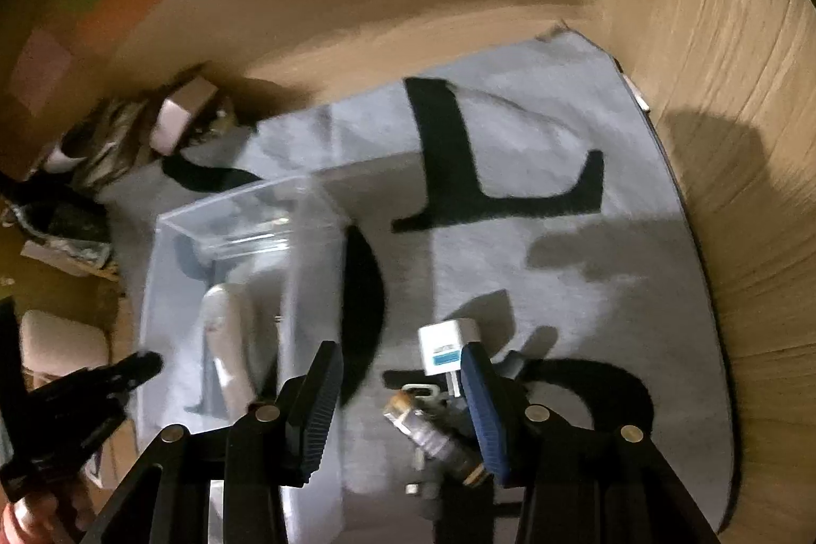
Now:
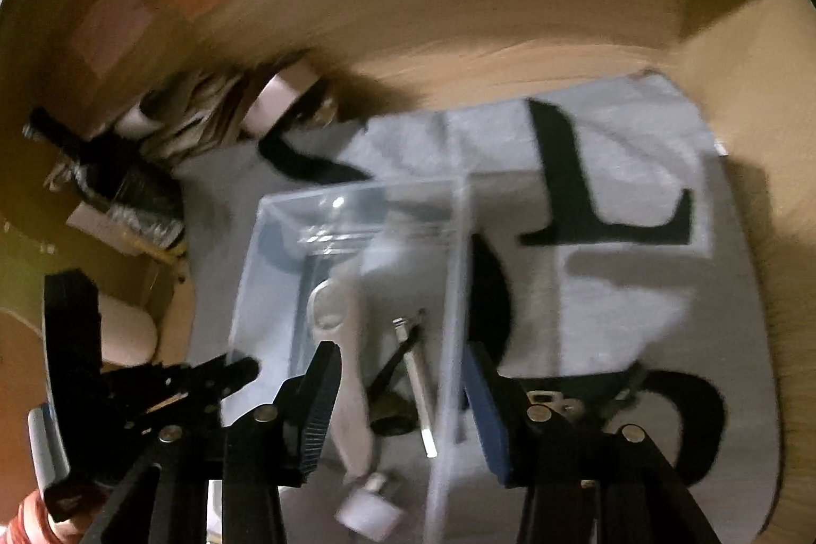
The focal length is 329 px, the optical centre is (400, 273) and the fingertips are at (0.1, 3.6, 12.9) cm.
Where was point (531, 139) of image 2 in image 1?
[411, 119]
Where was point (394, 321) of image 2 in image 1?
[275, 319]
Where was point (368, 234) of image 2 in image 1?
[259, 235]
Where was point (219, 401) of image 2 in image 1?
[129, 399]
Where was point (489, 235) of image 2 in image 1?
[363, 226]
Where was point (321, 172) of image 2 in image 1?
[219, 180]
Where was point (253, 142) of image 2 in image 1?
[158, 161]
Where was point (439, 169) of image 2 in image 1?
[323, 163]
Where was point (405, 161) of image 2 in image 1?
[292, 159]
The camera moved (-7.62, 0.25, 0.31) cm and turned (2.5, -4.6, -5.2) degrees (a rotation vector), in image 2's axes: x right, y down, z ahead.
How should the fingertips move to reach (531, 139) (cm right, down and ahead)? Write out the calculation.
Match in image 1: (411, 119)
Lens distortion: too large to triangulate
Depth ≈ 26.5 cm
Right of the camera ≈ 12.0 cm
Down from the camera ≈ -12.2 cm
Offset = (right, down, depth) - fingertips = (12.0, -12.2, 26.5) - (0.1, 3.6, 12.9) = (11.9, -15.8, 13.6) cm
If I closed now, would that point be between the fingertips? no
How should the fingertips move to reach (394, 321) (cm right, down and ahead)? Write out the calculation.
Match in image 1: (275, 319)
Lens distortion: too large to triangulate
Depth ≈ 24.1 cm
Right of the camera = (x - centre x) · depth / focal length = (394 - 400) · 24.1 / 329 = -0.4 cm
Down from the camera = (y - centre y) · depth / focal length = (321 - 273) · 24.1 / 329 = 3.5 cm
Offset = (right, down, depth) - fingertips = (-0.4, 3.5, 24.1) - (0.1, 3.6, 12.9) = (-0.5, -0.1, 11.2) cm
If I closed now, would that point be between the fingertips? no
